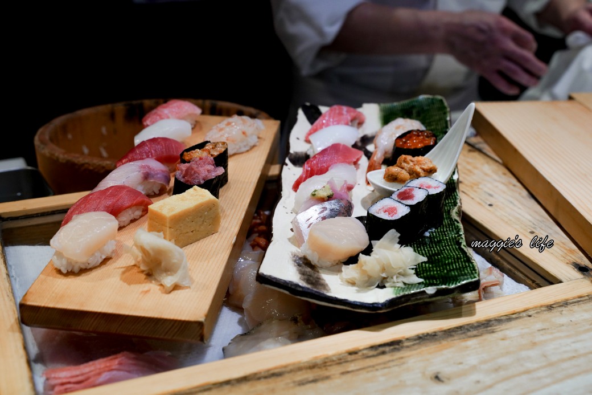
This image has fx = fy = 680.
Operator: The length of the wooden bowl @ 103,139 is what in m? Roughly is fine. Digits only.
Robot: 0.25
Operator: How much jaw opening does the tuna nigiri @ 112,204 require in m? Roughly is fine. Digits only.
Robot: 0.03
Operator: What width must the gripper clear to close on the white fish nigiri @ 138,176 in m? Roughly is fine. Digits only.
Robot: 0.03
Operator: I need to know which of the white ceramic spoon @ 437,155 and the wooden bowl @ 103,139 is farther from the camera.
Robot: wooden bowl
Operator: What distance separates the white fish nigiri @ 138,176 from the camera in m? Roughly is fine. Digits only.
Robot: 0.58
